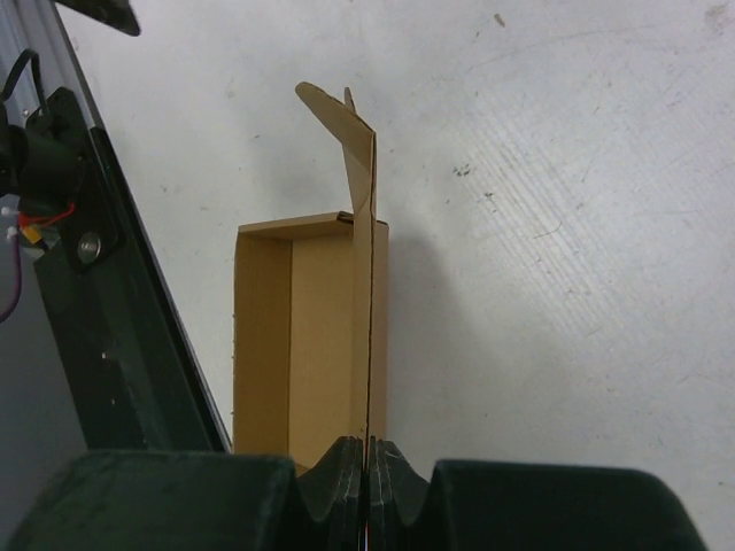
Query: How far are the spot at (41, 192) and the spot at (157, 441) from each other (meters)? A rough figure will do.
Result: 0.26 meters.
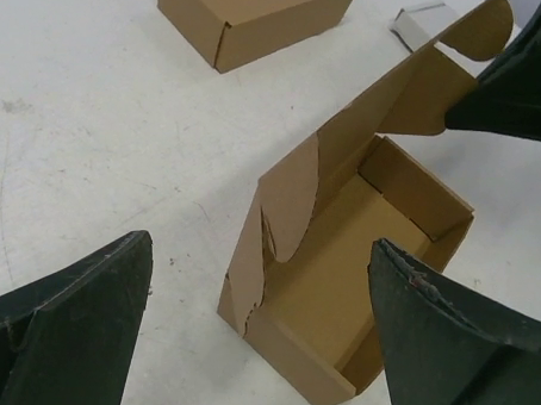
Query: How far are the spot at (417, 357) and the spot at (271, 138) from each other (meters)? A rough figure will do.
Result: 0.32 meters.
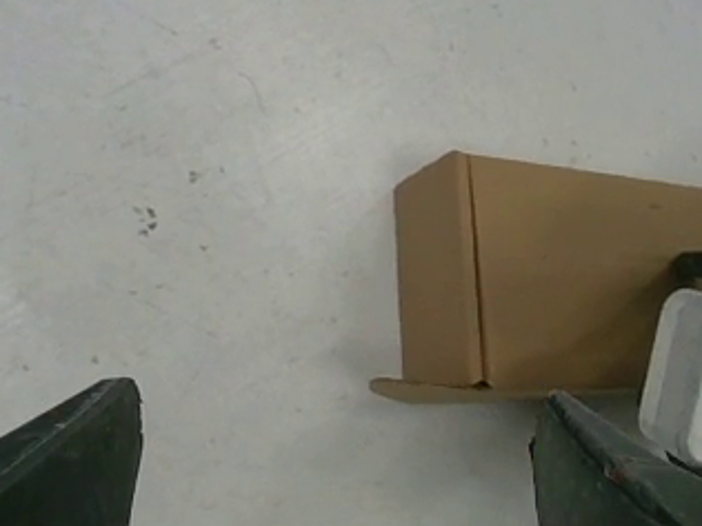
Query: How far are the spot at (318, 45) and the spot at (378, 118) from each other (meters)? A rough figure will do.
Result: 0.04 meters.
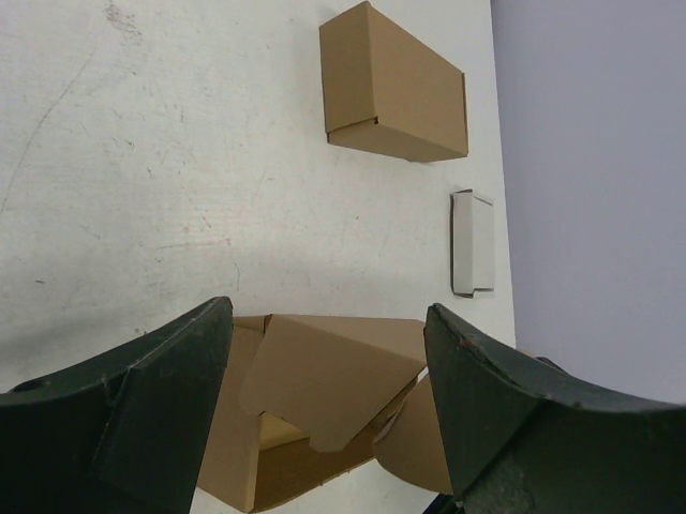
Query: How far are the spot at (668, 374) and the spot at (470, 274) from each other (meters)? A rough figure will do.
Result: 0.39 meters.
